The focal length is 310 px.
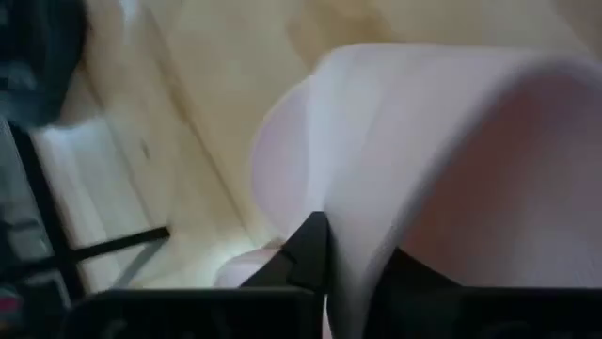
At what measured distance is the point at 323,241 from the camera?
0.081 meters

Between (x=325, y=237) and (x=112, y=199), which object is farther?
(x=112, y=199)

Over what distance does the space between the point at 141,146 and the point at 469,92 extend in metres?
0.284

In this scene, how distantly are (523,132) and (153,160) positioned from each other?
271mm

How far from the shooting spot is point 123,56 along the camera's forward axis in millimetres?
286

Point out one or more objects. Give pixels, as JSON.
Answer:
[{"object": "pink band", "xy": [442, 161]}]

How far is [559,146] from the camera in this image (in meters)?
0.105

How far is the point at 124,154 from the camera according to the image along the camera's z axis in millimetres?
305

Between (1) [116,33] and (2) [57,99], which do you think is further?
(2) [57,99]

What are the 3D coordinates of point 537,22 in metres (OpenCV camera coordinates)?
(0.085, -0.055, 0.110)

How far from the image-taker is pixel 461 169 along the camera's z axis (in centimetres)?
12.4

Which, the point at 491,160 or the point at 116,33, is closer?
the point at 491,160

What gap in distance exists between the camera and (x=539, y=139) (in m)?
0.106

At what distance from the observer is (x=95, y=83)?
327 millimetres

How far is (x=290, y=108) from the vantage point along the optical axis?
0.172 metres

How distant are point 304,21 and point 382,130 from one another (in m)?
0.108

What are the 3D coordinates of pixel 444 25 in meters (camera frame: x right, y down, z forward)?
(0.060, -0.062, 0.128)

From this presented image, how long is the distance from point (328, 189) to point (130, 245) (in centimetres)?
22.1
